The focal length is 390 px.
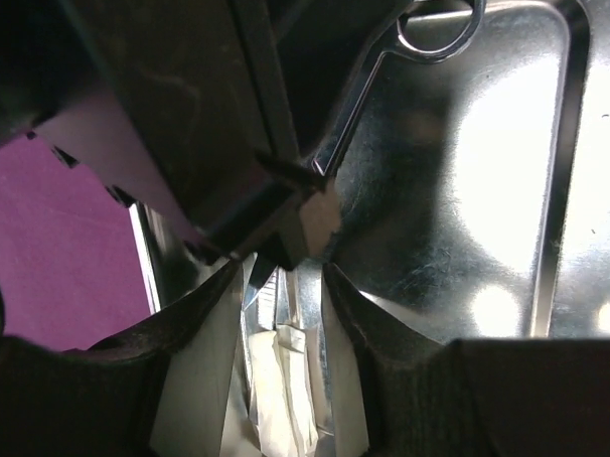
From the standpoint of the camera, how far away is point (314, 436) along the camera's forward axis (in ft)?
0.576

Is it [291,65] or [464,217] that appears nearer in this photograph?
[291,65]

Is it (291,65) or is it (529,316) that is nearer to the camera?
(291,65)

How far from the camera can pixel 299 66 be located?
3.27 inches

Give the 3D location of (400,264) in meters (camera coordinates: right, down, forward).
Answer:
(0.034, 0.013, 0.143)

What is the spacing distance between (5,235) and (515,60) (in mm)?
253

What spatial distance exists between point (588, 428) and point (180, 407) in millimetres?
64

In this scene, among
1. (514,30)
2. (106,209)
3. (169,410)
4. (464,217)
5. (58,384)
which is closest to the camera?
(58,384)

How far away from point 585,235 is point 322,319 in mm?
91

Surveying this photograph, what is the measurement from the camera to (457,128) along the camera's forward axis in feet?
0.400

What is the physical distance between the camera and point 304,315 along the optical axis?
16.2cm

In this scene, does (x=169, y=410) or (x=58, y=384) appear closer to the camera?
(x=58, y=384)

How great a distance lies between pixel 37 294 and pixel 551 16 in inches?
10.40

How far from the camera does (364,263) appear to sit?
5.80 inches

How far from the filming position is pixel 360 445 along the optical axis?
0.070 meters

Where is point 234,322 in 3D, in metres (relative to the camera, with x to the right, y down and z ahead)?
(-0.023, 0.031, 0.129)

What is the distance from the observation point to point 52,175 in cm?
18.6

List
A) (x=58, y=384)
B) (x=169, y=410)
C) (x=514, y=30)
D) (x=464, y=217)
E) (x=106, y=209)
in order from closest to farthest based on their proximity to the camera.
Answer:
(x=58, y=384) → (x=169, y=410) → (x=514, y=30) → (x=464, y=217) → (x=106, y=209)

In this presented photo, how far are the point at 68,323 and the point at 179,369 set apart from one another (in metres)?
0.186

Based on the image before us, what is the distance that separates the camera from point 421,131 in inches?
4.95

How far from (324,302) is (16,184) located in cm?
17.2

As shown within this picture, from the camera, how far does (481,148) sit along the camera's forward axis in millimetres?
122

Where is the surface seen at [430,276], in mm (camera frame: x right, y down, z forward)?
(45, 17, 140)
